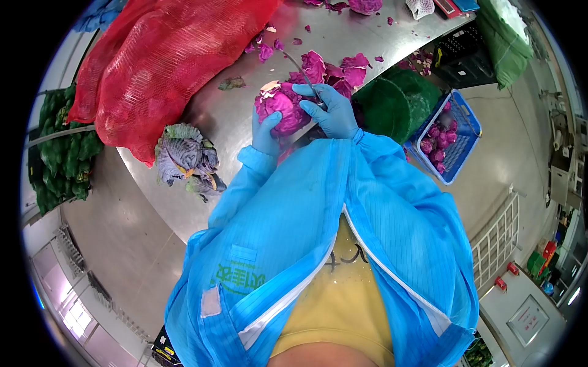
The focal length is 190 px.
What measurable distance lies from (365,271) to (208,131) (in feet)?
2.085

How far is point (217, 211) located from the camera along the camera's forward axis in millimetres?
376

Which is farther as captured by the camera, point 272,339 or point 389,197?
point 389,197

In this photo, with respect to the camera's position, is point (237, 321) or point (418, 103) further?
point (418, 103)

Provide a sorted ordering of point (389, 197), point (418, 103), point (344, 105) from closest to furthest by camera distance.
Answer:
point (389, 197), point (344, 105), point (418, 103)

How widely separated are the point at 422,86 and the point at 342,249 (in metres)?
1.256

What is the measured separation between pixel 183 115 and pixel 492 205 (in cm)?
282.8

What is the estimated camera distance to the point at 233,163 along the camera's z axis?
0.584 metres

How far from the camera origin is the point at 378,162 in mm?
330

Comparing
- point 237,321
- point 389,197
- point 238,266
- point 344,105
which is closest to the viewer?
point 237,321

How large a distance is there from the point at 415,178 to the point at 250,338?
1.182 feet

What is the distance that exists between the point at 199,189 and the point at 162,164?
18.6 cm

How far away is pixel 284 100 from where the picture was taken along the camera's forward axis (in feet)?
1.048

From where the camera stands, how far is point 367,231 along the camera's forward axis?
0.598 ft

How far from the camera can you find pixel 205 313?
0.120m

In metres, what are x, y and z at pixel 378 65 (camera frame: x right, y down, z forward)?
(0.221, -0.411, 0.470)

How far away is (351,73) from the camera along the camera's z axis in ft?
1.544

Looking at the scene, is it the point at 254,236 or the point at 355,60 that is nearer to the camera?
the point at 254,236

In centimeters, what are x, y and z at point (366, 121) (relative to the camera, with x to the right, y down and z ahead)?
(35.6, -45.1, 107.1)

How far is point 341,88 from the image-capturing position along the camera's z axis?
484 mm

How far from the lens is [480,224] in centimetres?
147.1

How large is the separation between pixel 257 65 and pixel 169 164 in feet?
1.335

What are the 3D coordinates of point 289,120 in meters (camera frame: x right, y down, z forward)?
(-0.039, -0.144, 0.344)
